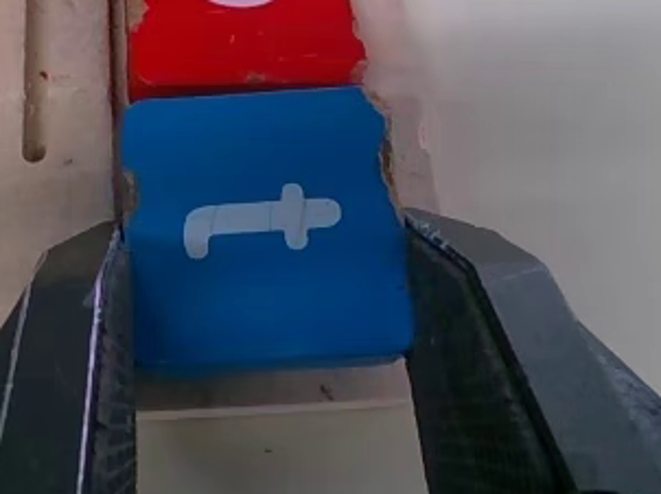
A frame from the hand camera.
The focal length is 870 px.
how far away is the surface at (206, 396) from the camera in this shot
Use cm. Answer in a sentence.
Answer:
The depth of the surface at (206, 396) is 9.5 centimetres.
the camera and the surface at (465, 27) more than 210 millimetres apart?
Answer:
nope
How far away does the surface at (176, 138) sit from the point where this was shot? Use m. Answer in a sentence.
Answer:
From where the picture was taken, the surface at (176, 138) is about 0.095 metres away.
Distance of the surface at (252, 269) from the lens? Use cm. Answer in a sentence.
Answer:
Along the camera's viewing axis, the surface at (252, 269) is 9.2 centimetres out.
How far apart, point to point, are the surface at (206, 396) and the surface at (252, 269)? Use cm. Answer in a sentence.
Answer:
Between the surface at (206, 396) and the surface at (252, 269), the distance is 1.5 centimetres.
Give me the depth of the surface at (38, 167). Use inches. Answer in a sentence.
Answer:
From where the picture was taken, the surface at (38, 167) is about 3.9 inches away.
